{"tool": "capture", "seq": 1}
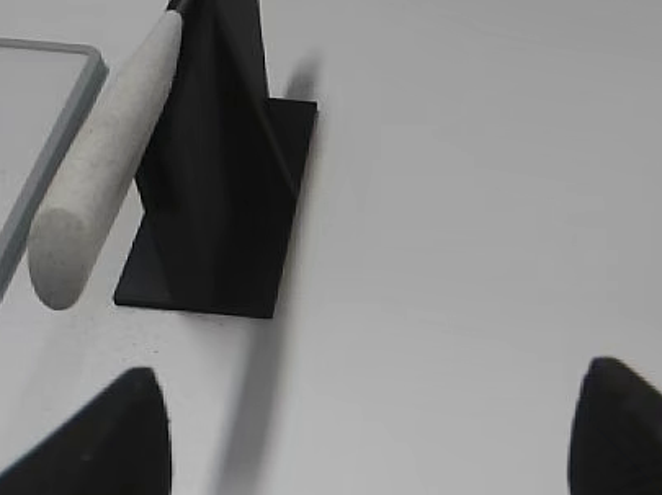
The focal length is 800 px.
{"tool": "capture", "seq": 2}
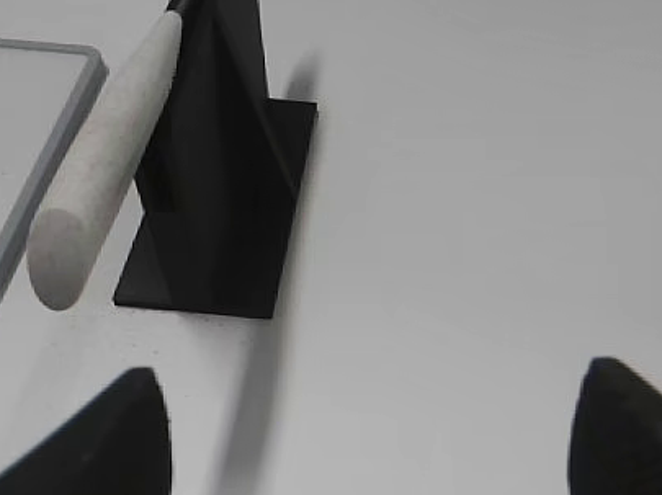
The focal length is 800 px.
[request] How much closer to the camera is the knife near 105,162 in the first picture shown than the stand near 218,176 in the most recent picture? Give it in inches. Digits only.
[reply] 5.0
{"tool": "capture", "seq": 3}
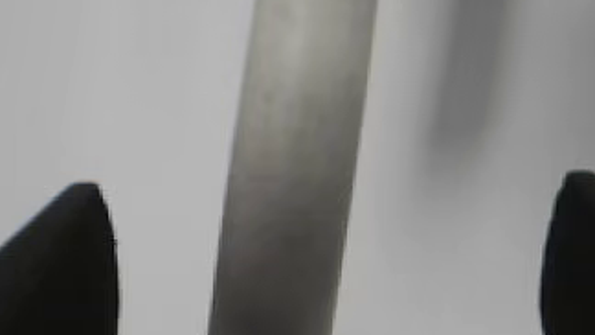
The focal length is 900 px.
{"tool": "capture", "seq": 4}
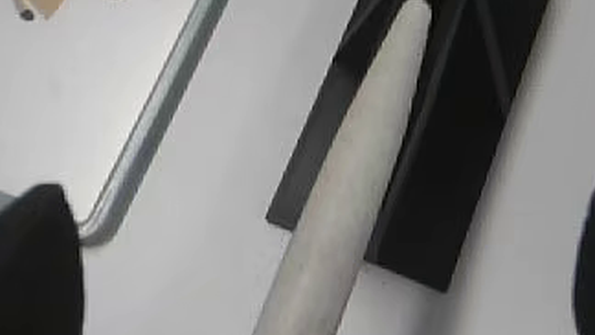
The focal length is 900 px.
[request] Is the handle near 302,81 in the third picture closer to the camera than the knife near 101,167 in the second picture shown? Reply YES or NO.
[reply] YES
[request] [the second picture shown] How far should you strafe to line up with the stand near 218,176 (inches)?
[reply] 2.7 left
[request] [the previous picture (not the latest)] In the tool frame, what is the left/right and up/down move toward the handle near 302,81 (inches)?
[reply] 0.2 left; 0.8 up
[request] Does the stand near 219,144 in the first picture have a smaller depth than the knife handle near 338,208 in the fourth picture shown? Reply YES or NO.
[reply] NO
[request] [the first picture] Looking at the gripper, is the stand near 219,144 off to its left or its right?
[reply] left
